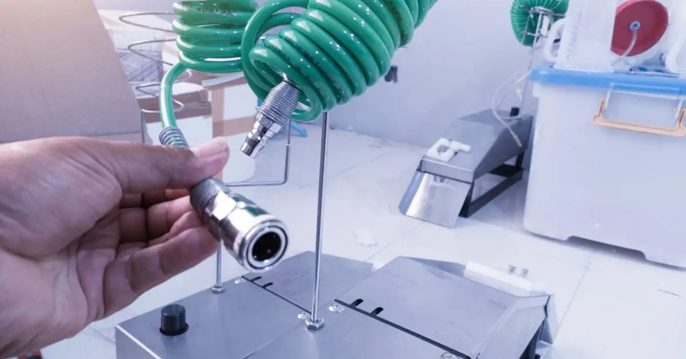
Operator: Please compute the straight-line distance between the chrome hose fitting at pixel [240, 226] and the white plastic clip at pixel [446, 150]. Reply in plain English.
Robot: In the real scene, the chrome hose fitting at pixel [240, 226] and the white plastic clip at pixel [446, 150] are separated by 87.6 cm, point to point.
Operator: Work out how far pixel [494, 56] is from pixel [571, 164]. Reply in plain English.
Robot: The straight-line distance between pixel [494, 56] and pixel [571, 164] is 54.7 cm.
Operator: How far away does the chrome hose fitting at pixel [240, 226] sit from the point where this was shot? Reply in plain English.
Robot: The chrome hose fitting at pixel [240, 226] lies at roughly 39.5 cm from the camera.
Operator: Please tell me the depth of the white plastic clip at pixel [446, 150] as seen from the camera. Reply in plain English.
Robot: Measured from the camera, the white plastic clip at pixel [446, 150] is 123.3 cm away.
Operator: checking depth order, pixel [75, 308] or pixel [494, 56] nearer the camera? Reply in plain English.
Robot: Between pixel [75, 308] and pixel [494, 56], the one closer to the camera is pixel [75, 308].
Operator: In this image, which is closer: pixel [571, 164] or pixel [340, 19]? Reply in plain English.
Robot: Of pixel [571, 164] and pixel [340, 19], nearest the camera position is pixel [340, 19].
Operator: What is the Euclidean distance between pixel [340, 19] and pixel [75, 308]? Reply in plain English.
Robot: The distance of pixel [340, 19] from pixel [75, 308] is about 31.1 cm.
